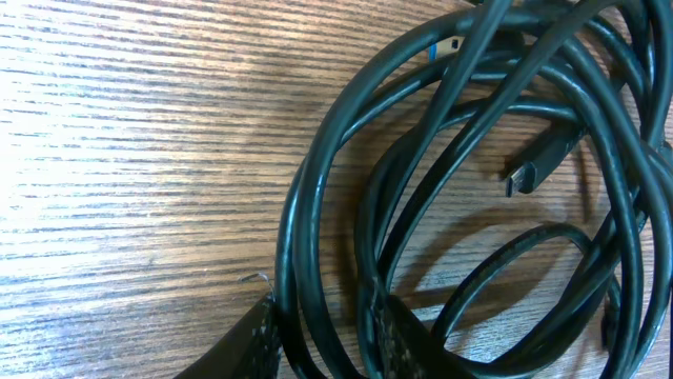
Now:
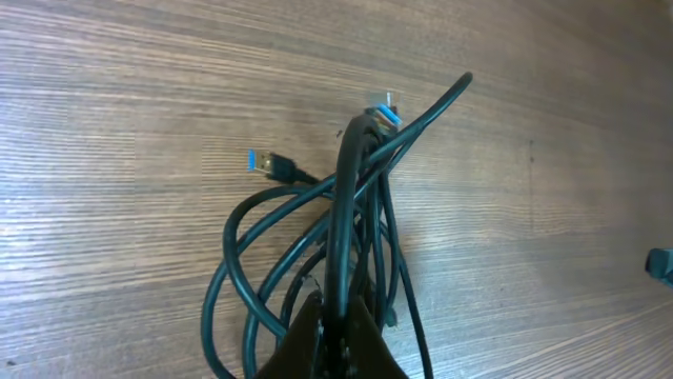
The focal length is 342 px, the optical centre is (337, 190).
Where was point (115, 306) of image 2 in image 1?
[112, 344]
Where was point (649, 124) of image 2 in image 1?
out of view
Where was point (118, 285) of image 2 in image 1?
[117, 302]
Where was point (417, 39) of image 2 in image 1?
out of view
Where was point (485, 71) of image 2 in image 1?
out of view
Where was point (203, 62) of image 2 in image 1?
out of view
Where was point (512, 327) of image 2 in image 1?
out of view
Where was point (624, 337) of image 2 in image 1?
out of view
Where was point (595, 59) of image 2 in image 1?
out of view
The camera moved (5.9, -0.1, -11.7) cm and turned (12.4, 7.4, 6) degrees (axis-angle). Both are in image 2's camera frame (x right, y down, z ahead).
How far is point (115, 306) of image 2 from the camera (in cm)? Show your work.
Same point in image 1: (112, 344)
Lens distortion: small
With the camera's turn undone = (112, 344) rotated by (-12.4, -7.4, -6) degrees = (26, 503)
Disparity in y = 503 - 306 = 197 px
Pixels from centre = 503 - 190 = 313 px
Depth = (focal length · move down - pixels from centre · move ahead) / disparity = (342 · (-0.1) - 313 · (-11.7)) / 197 = (-34.2 - (-3662.1)) / 197 = 3627.9 / 197 = 18.4 cm
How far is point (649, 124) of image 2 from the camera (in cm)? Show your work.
Same point in image 1: out of view, so can't triangulate
Estimated depth ≈ 52.5 cm
